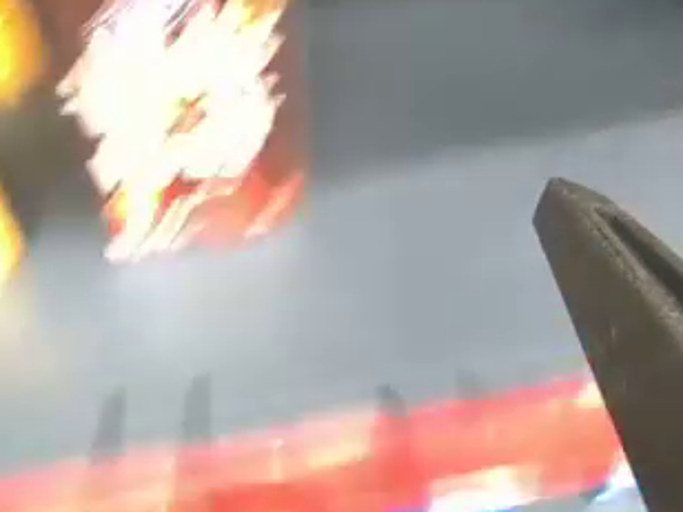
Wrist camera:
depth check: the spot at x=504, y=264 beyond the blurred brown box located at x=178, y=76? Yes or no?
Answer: yes
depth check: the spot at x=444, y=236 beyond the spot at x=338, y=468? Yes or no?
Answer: yes
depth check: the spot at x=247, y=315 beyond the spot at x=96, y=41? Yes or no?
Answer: yes
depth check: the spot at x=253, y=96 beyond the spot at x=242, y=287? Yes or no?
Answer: no
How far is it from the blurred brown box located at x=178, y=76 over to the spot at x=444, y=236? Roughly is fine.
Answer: 0.15 m
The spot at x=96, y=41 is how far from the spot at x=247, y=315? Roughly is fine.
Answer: 0.13 m
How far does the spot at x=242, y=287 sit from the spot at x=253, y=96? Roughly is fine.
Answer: 0.09 m
